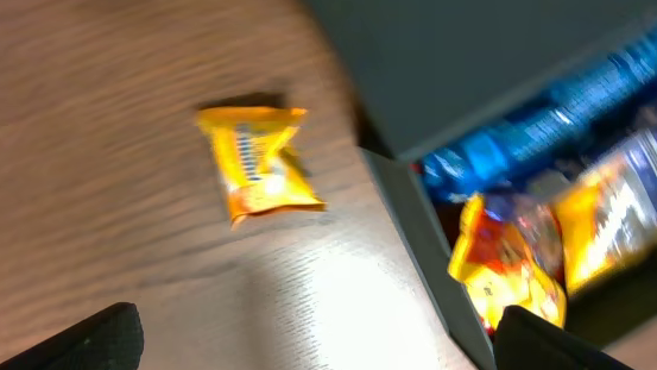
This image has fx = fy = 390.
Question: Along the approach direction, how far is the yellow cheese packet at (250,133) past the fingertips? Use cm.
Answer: 14.8 cm

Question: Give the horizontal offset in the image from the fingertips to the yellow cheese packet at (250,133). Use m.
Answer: 0.038 m left

